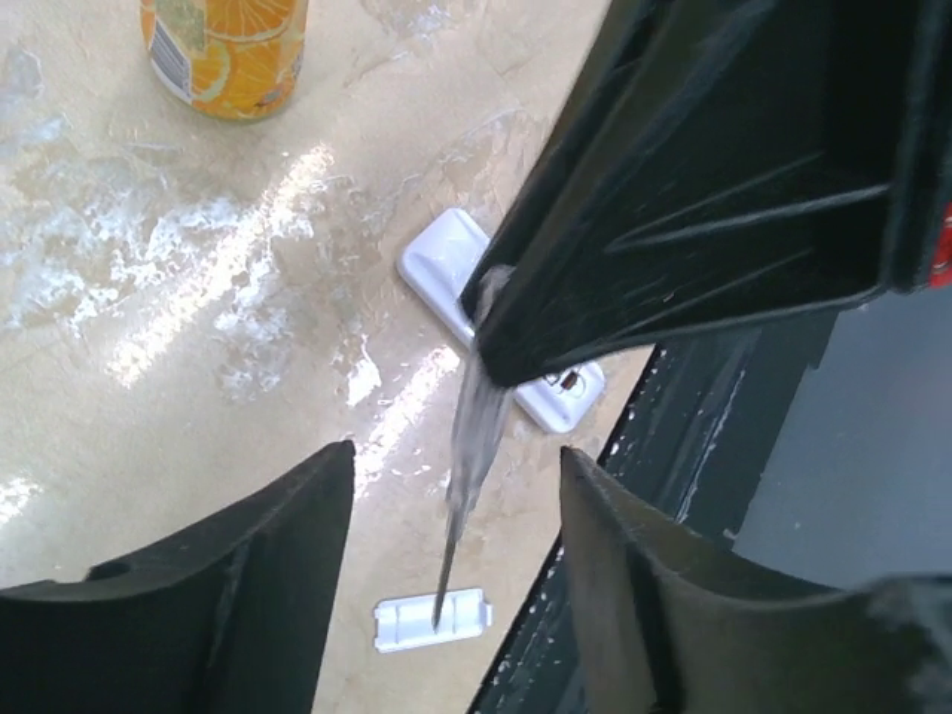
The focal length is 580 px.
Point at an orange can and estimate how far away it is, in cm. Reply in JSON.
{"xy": [223, 52], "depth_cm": 22.0}
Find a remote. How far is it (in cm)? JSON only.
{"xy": [441, 255], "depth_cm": 28.7}
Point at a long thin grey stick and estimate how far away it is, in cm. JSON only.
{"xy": [469, 439], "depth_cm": 14.0}
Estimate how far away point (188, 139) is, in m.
0.26
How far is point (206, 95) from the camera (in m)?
0.24
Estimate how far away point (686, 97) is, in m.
0.09
